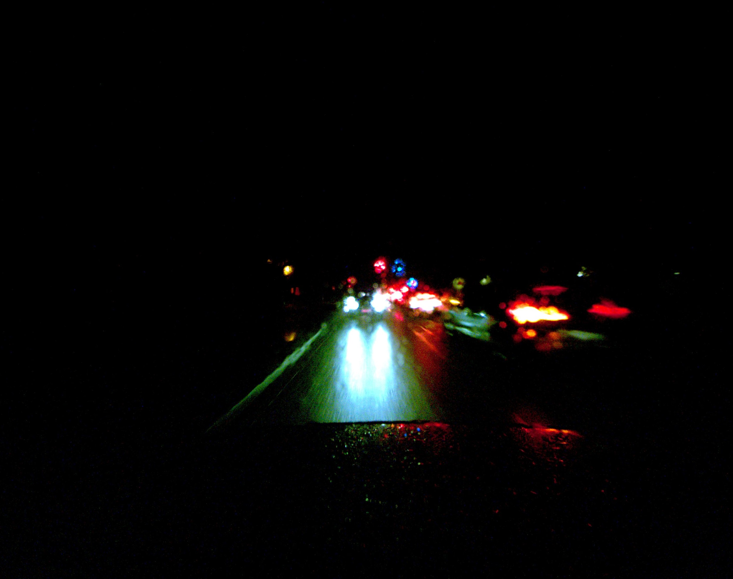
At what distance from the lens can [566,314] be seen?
418 centimetres

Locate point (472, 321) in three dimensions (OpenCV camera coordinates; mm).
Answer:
(2593, 722, 6382)

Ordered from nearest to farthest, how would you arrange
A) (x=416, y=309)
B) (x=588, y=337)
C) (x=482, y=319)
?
(x=588, y=337) → (x=482, y=319) → (x=416, y=309)

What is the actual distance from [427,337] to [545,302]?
4585 millimetres

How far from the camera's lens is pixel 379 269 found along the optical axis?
49.5m

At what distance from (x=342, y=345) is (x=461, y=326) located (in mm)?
3569

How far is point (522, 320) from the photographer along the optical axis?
454 centimetres

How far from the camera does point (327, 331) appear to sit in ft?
34.8

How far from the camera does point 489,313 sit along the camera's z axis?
231 inches

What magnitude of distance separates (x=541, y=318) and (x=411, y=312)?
9.30 m

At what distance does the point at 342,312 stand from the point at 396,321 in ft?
18.2

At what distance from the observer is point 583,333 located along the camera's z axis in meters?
4.15

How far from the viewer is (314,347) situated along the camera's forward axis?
26.0 feet

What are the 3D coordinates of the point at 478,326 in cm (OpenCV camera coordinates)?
(266, 82, 622)

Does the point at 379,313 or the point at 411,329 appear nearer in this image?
the point at 411,329

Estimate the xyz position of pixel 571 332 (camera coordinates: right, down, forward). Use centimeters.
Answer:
(331, 65, 419)

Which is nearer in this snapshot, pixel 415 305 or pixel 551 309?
pixel 551 309

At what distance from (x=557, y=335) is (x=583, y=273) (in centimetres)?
7189

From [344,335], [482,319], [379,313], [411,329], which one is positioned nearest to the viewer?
[482,319]

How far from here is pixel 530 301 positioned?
4.88 m

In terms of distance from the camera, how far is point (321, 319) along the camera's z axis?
14437mm

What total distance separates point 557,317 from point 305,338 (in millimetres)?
6915
